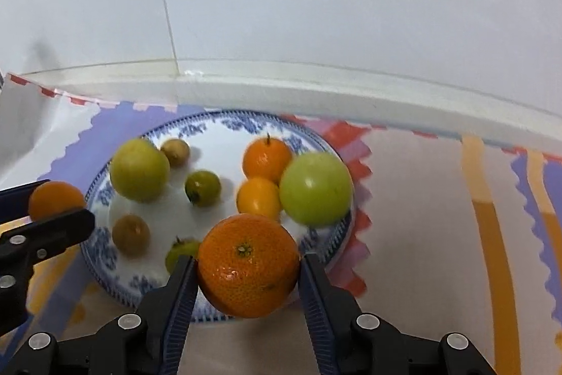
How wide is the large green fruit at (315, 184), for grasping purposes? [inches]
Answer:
1.8 in
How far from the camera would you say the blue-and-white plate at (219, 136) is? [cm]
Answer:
30.1 cm
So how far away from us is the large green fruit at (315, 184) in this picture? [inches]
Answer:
7.4 in
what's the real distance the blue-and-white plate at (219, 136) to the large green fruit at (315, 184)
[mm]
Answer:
139 mm
